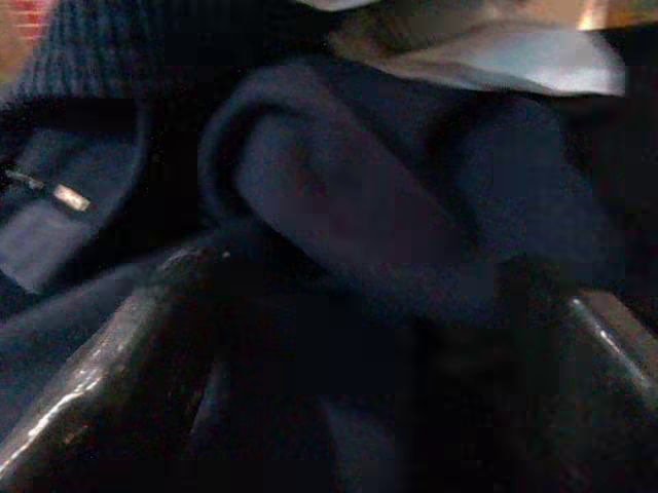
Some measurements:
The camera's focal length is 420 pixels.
### In this picture, how far from the camera is the spot at pixel (222,347)? (in cm)
9.2 cm

### how far the spot at pixel (565,343) from the spot at pixel (151,471)
(in cm)
7.3 cm

### In terms of depth, which comes first from the camera: the spot at pixel (325,230) or the spot at pixel (577,440)?
The spot at pixel (577,440)

